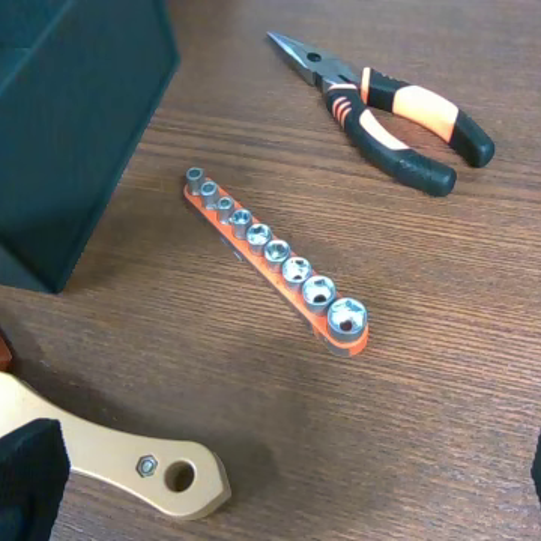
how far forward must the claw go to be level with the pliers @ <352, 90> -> 21.5 centimetres
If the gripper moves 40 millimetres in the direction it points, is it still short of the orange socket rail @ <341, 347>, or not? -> yep
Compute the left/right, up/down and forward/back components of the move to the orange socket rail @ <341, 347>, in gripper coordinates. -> right: 1.7 centimetres, down: 4.0 centimetres, forward: 9.5 centimetres
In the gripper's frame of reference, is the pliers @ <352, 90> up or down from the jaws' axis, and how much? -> up: 4.9 centimetres
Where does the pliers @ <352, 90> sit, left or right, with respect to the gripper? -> right
